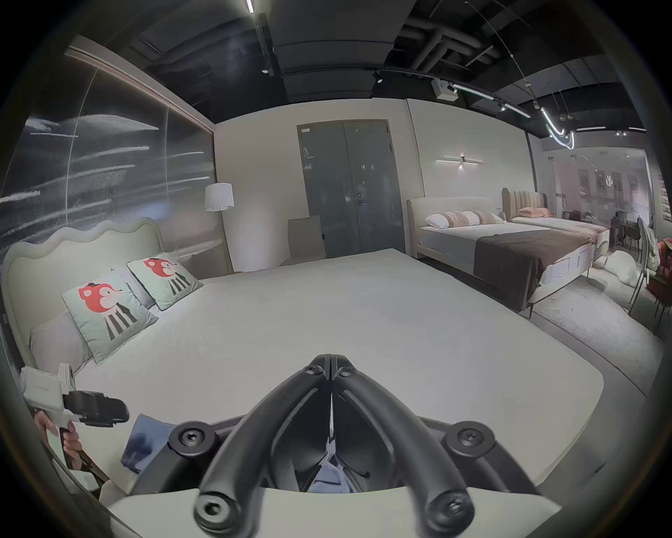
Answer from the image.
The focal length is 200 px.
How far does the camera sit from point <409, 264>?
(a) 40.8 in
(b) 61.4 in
(a) 40.8 in
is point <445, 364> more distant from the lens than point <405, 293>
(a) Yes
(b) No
(b) No
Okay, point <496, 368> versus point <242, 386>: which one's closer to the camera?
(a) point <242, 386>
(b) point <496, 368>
(b) point <496, 368>
